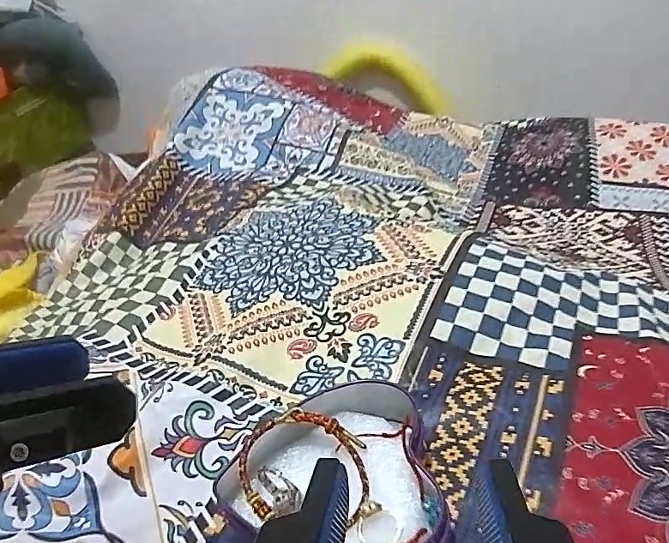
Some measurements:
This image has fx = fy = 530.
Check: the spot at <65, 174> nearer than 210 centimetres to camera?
Yes.
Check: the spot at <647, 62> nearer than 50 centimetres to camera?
No.
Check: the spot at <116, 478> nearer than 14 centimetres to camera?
No.
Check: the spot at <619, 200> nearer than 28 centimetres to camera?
No.
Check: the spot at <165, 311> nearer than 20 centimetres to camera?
No.
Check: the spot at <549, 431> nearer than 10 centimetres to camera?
No.
